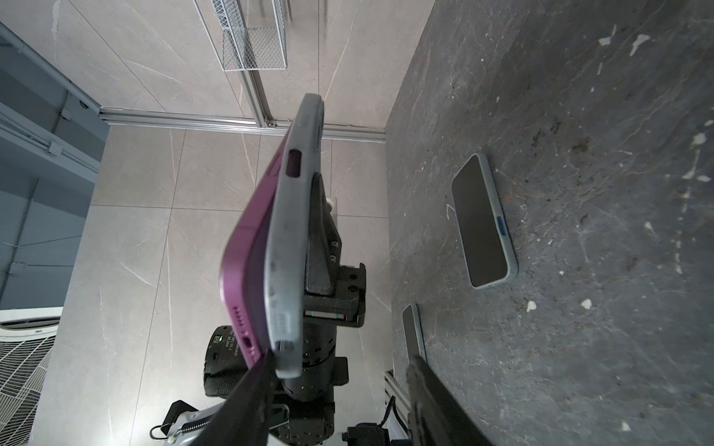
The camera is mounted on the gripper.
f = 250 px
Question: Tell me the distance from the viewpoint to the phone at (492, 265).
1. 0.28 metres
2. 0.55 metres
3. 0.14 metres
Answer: 1. 0.28 metres

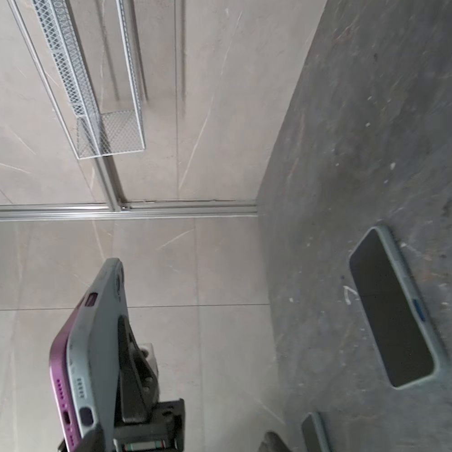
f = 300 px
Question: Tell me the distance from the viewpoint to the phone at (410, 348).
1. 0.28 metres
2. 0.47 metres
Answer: 1. 0.28 metres

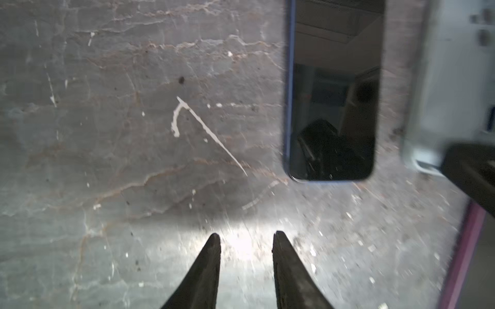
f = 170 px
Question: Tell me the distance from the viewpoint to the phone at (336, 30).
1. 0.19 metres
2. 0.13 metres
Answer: 2. 0.13 metres

